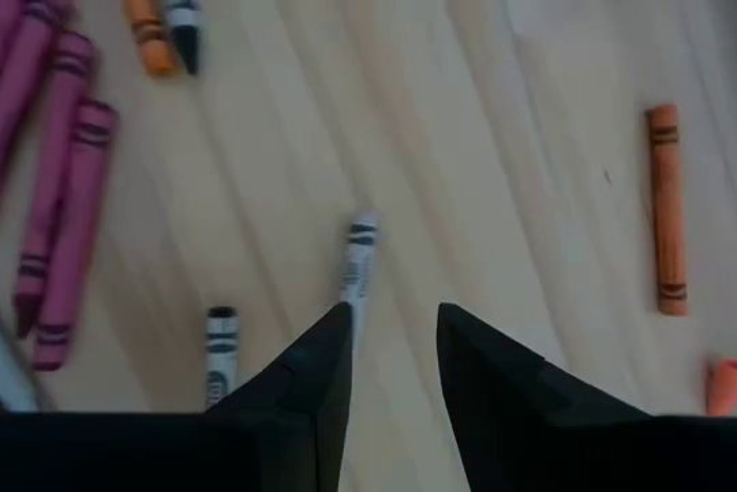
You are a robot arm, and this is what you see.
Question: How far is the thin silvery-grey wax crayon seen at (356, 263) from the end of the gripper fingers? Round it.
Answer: 5 cm.

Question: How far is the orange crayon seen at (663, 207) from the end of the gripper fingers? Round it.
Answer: 13 cm.

